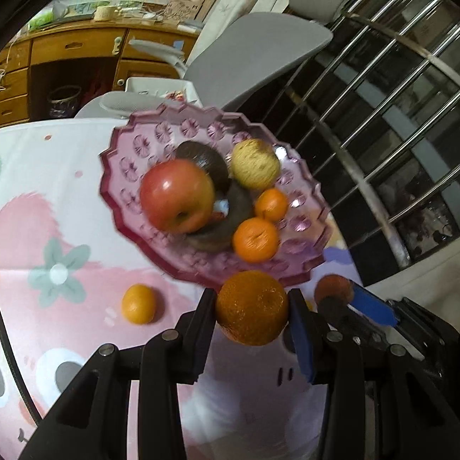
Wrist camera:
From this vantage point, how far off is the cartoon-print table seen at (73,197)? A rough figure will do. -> 7 inches
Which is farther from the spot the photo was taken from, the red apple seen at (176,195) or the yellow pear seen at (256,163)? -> the yellow pear
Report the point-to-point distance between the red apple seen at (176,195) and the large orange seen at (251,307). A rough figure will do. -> 4 inches
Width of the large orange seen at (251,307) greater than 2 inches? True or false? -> false
